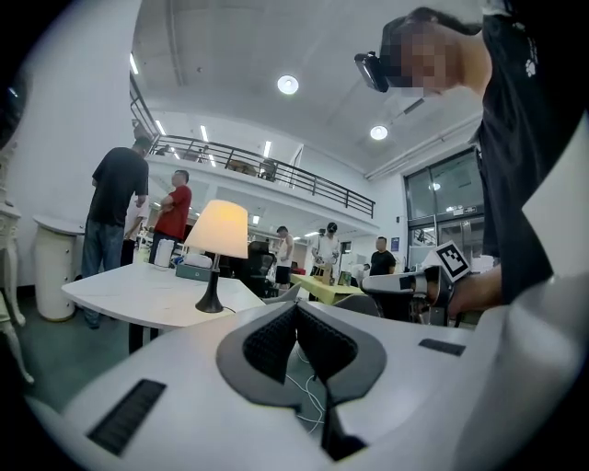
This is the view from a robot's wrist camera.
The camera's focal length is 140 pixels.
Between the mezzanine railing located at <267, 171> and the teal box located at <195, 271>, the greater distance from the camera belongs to the mezzanine railing.
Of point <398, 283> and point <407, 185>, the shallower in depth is point <398, 283>.
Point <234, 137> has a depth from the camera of 12.6 feet.
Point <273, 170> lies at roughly 12.1 feet from the camera.
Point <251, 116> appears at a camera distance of 11.1 feet.
